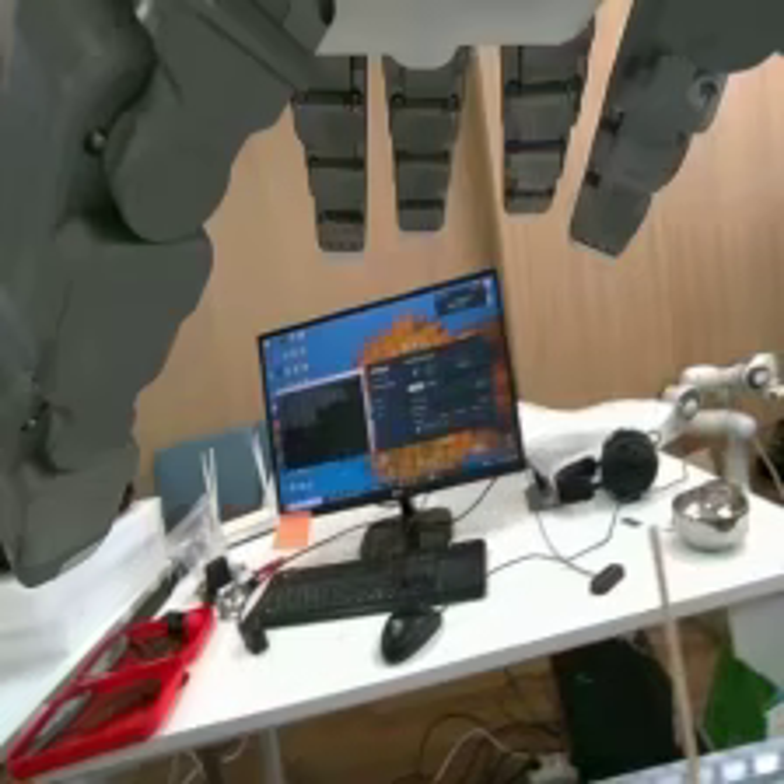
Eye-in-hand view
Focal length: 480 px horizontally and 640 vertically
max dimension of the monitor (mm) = 538
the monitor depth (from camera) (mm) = 1036
